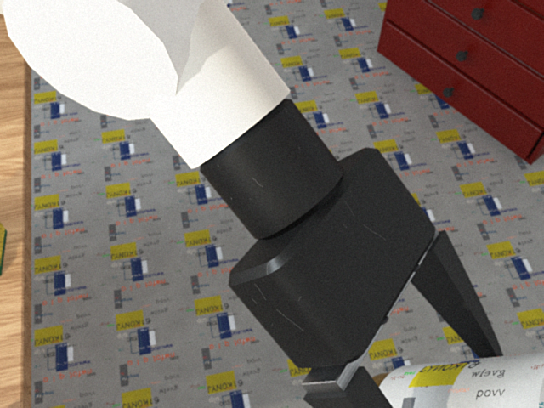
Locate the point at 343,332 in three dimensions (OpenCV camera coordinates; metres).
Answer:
(0.028, 0.050, 0.234)

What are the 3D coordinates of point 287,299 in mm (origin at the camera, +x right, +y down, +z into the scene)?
(6, 37, 232)

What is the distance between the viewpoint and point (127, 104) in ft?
0.805

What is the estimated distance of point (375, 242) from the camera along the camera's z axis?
257 mm

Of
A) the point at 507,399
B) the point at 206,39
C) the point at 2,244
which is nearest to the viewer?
the point at 206,39

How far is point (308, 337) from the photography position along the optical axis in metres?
0.240

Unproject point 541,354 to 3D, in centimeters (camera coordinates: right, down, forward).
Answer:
(11.8, 6.6, 26.5)

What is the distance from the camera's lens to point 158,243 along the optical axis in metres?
1.491

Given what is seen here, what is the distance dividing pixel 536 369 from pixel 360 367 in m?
0.075

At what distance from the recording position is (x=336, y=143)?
1.662 meters

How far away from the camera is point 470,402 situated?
0.265 meters

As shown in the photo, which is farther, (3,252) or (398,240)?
(3,252)

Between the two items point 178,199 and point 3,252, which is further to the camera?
point 178,199

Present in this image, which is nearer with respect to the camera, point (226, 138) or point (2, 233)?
point (226, 138)

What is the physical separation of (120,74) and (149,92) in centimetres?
1.2

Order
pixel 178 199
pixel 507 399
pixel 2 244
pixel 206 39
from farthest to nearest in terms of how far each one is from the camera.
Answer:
pixel 178 199, pixel 2 244, pixel 507 399, pixel 206 39

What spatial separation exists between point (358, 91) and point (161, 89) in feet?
5.204

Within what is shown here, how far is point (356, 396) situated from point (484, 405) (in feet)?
0.202

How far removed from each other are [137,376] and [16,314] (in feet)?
2.270

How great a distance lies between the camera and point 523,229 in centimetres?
152.3

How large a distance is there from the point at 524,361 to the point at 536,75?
1334mm

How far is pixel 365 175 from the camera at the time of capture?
0.869ft

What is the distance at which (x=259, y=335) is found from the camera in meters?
1.369
